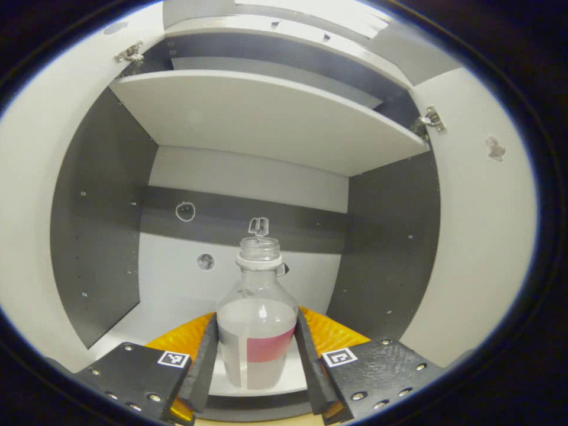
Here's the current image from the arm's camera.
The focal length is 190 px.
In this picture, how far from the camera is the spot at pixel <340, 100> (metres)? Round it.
0.21 metres
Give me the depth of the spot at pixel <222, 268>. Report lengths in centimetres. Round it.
39 centimetres
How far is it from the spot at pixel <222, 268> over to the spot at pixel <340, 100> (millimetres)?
422 millimetres
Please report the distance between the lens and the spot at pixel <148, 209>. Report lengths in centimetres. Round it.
34 centimetres
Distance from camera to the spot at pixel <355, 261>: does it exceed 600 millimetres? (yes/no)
no
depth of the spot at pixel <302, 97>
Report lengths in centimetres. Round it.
22 centimetres
